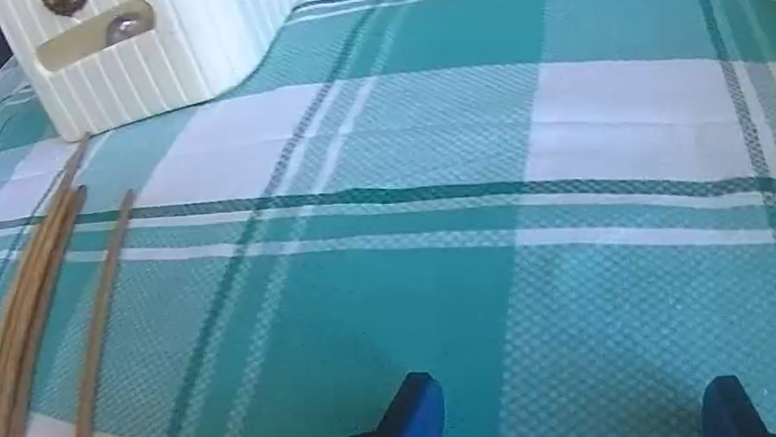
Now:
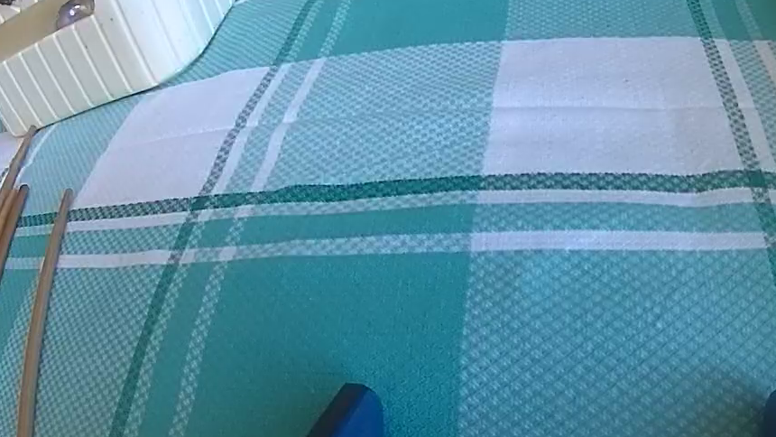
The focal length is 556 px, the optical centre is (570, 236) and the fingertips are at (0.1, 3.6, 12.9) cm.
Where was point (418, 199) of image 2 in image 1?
[468, 202]
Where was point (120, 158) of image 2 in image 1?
[181, 162]
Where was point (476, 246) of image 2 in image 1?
[520, 241]
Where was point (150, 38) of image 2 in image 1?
[208, 53]
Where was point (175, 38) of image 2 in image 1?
[232, 54]
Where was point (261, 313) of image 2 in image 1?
[325, 299]
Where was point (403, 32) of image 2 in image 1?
[448, 53]
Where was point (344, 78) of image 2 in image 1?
[395, 94]
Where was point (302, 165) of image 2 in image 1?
[360, 171]
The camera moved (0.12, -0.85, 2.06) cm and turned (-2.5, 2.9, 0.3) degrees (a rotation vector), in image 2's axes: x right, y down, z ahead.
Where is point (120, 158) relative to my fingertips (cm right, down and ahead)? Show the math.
In image 1: (181, 162)
Lens distortion: too large to triangulate
Estimated depth ~ 17.5 cm
Right of the camera ~ -18.9 cm
Down from the camera ~ -3.3 cm
From the fingertips = (right, down, depth) - fingertips = (-18.9, -3.3, 17.5) - (0.1, 3.6, 12.9) = (-19.0, -6.9, 4.6) cm
Between the fingers? no
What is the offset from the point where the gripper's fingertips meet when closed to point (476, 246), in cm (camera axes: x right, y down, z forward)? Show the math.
In image 1: (520, 241)
Lens distortion: small
Corrected for the turn = (520, 241) rotated by (2.5, -2.9, -0.3) degrees = (491, 217)
Shift in y = 217 - 246 = -29 px
Pixels from centre = 217 - 236 = -19 px
Depth = (focal length * move down - pixels from centre * move ahead) / shift = (556 * (-0.85) - (-19) * 2.06) / (-29) = (-472.6 - (-39.14)) / (-29) = -433.46 / (-29) = 14.9 cm
Right of the camera = (x - centre x) * depth / focal length = (476 - 570) * 14.9 / 556 = -2.5 cm
Down from the camera = (y - centre y) * depth / focal length = (246 - 236) * 14.9 / 556 = 0.3 cm
From the fingertips = (right, down, depth) - fingertips = (-2.5, 0.3, 14.9) - (0.1, 3.6, 12.9) = (-2.6, -3.3, 2.0) cm
Between the fingers? no
